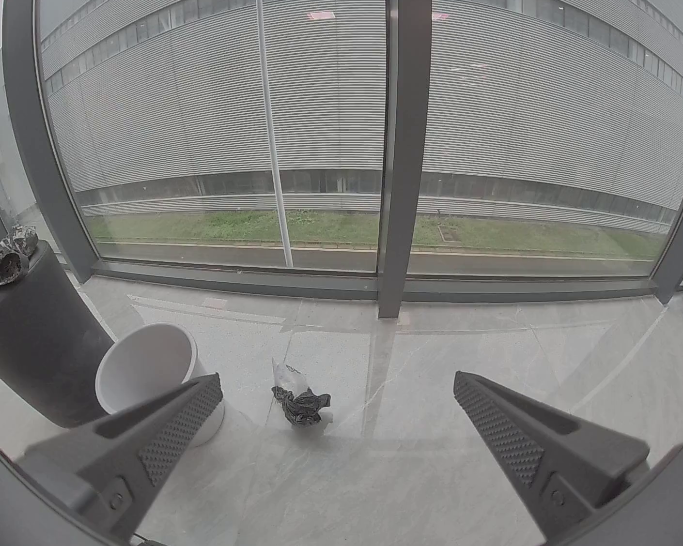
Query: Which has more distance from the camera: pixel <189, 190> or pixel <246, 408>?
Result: pixel <189, 190>
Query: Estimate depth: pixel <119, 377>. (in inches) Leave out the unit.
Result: 16.3
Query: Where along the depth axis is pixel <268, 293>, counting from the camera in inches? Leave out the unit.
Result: 34.8
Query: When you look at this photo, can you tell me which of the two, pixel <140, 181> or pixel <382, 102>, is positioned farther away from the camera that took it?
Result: pixel <140, 181>
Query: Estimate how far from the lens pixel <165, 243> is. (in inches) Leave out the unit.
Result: 35.0
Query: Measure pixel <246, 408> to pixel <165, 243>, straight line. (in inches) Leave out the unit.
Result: 29.0
